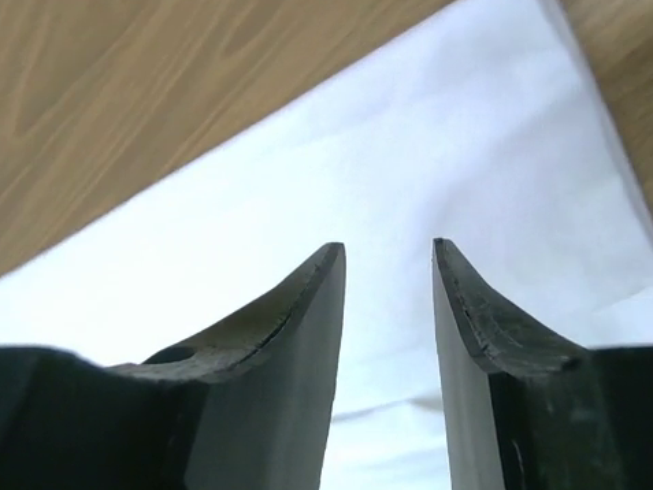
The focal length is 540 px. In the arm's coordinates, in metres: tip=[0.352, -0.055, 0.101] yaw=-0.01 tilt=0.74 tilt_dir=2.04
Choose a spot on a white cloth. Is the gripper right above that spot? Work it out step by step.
White cloth: at (468, 134)
Going straight down, the gripper lands at: (466, 190)
Offset right in the picture ≈ 0.001 m
Offset up in the picture ≈ 0.023 m
Picture right, in the arm's axes = (cos(yaw), sin(yaw)) = (cos(-0.01), sin(-0.01)) = (1.000, -0.010)
Picture up, in the arm's axes = (-sin(yaw), cos(yaw)) = (0.010, 1.000)
Move = offset right · picture right + offset up · picture up = 0.001 · (1.000, -0.010) + 0.023 · (0.010, 1.000) = (0.001, 0.023) m
New position = tip + move = (0.352, -0.055) + (0.001, 0.023) = (0.353, -0.032) m
Distance to move = √(0.001² + 0.023²) = 0.023 m
Lined up (within 0.02 m)? 0.023 ≥ 0.02, so no
